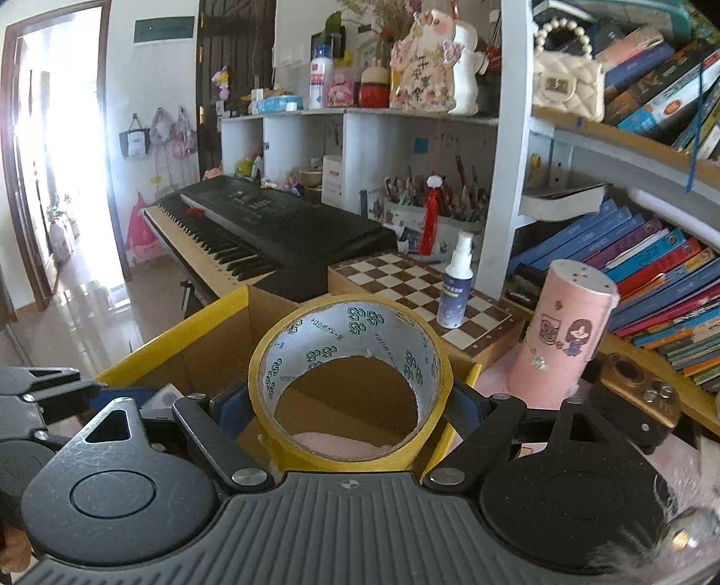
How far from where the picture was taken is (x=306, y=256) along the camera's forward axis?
0.591 meters

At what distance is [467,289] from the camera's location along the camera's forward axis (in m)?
0.373

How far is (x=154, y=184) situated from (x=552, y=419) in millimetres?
2602

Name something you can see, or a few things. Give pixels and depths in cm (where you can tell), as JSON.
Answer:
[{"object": "spray bottle", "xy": [457, 283], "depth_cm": 36.9}, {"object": "pink canister", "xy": [562, 333], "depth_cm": 28.8}, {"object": "brown gadget", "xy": [638, 386]}, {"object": "chessboard", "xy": [423, 288], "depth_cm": 48.9}, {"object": "black keyboard", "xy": [269, 229], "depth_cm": 69.7}]

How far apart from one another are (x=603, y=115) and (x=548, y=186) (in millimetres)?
283

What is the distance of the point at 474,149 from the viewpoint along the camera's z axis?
69.6 cm

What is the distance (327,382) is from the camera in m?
0.328

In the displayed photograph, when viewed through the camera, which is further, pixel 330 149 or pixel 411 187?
pixel 330 149

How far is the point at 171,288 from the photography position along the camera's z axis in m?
2.054

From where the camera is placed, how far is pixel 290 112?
0.827m

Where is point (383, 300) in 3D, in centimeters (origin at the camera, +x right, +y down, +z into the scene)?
(1.6, 0.1, 15.1)

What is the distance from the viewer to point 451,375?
0.117 m

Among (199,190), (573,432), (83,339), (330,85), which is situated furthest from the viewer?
(83,339)

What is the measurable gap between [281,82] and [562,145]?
44.21 inches

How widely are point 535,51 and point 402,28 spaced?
350mm

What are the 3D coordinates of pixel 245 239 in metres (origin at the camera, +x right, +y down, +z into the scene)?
(-0.221, -0.130, 0.705)

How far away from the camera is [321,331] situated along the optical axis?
152 millimetres

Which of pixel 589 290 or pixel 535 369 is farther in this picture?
pixel 535 369
